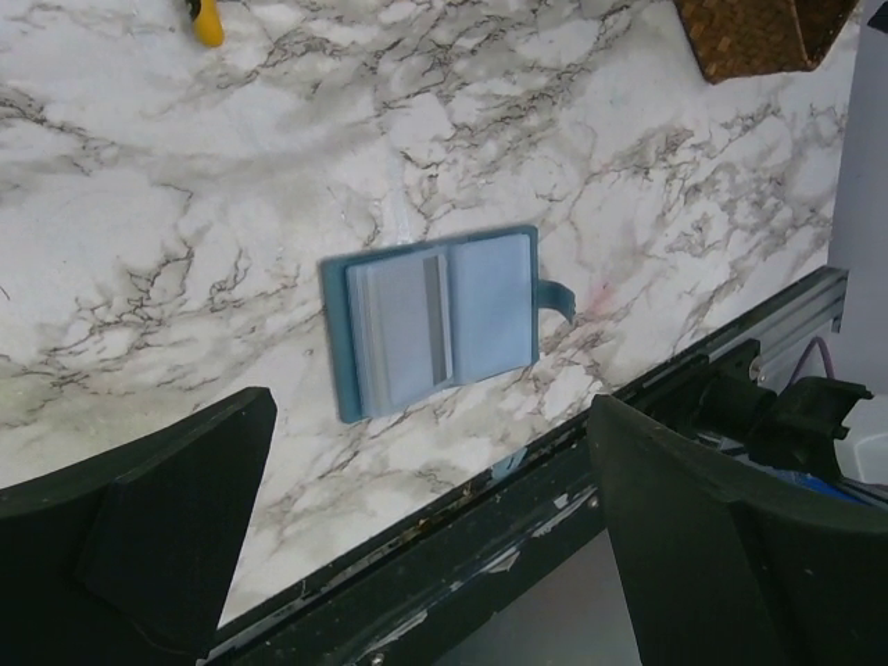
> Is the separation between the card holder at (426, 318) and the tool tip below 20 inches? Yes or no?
yes
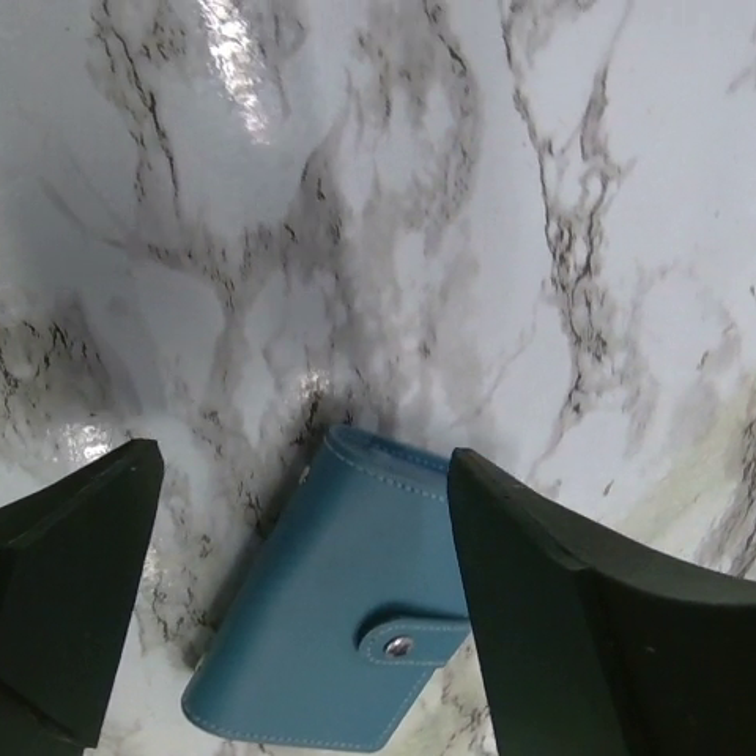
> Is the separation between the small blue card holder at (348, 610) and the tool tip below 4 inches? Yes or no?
yes
